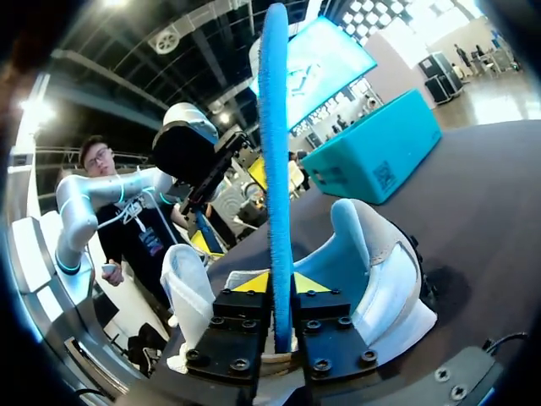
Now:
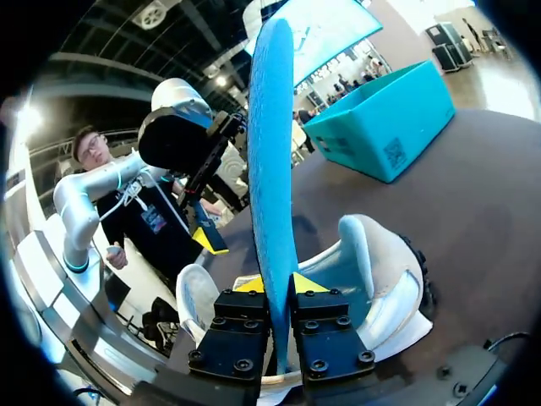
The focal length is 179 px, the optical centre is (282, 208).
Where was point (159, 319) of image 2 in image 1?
[146, 344]
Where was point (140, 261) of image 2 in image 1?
[132, 287]
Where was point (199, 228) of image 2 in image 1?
[198, 231]
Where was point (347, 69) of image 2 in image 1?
[345, 110]
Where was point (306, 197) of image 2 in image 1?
[302, 227]
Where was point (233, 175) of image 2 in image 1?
[231, 212]
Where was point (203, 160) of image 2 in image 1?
[208, 172]
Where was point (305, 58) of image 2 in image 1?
[305, 98]
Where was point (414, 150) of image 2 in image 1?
[403, 173]
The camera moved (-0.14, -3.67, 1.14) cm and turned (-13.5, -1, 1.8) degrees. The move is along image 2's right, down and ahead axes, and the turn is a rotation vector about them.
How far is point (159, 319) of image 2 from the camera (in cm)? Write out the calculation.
In image 1: (146, 344)
Lens distortion: too large to triangulate
Estimated depth ≈ 121.4 cm
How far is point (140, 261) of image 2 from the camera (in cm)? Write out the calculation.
In image 1: (132, 287)
Lens distortion: too large to triangulate
Estimated depth ≈ 218.1 cm
